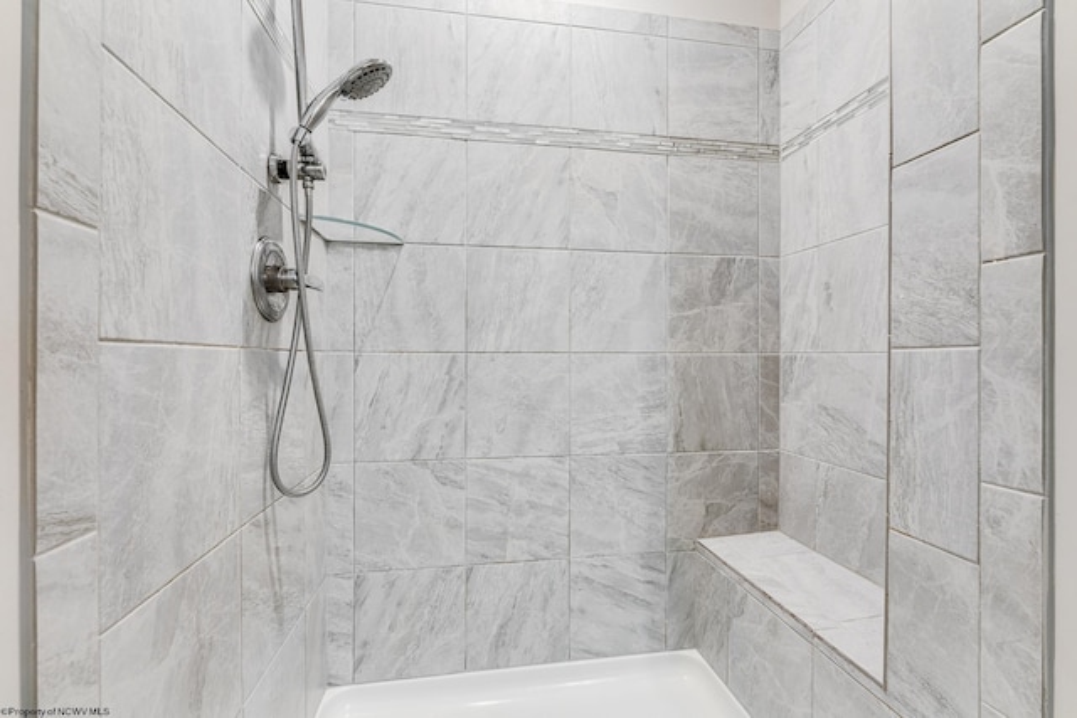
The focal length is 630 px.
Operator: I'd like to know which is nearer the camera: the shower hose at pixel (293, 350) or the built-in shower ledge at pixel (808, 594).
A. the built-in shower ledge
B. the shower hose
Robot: B
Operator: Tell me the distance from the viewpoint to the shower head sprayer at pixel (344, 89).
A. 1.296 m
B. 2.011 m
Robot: A
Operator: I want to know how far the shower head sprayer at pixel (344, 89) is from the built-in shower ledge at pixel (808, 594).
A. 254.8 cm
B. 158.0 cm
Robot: B
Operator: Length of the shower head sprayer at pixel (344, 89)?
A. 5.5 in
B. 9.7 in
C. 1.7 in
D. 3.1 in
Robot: B
